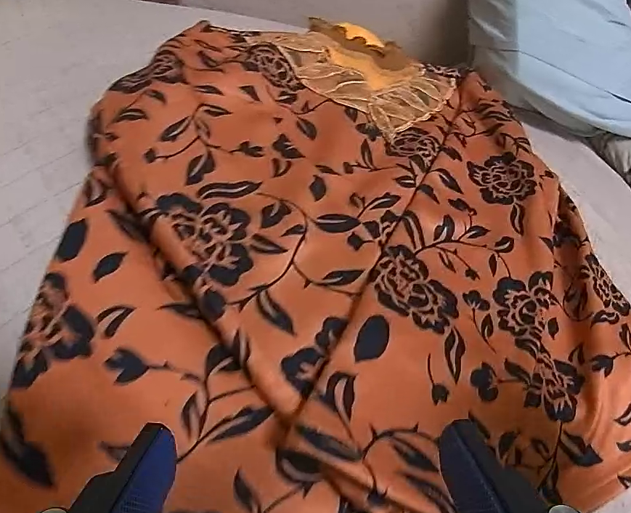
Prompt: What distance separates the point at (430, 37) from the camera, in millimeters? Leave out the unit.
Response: 599

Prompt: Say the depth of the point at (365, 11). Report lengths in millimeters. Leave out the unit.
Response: 571

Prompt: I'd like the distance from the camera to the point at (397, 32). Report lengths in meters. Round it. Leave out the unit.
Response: 0.59

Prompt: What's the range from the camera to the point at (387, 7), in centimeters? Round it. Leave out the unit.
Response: 57

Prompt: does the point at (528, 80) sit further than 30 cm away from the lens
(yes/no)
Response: yes

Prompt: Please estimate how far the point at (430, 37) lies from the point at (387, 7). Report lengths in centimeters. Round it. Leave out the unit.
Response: 8

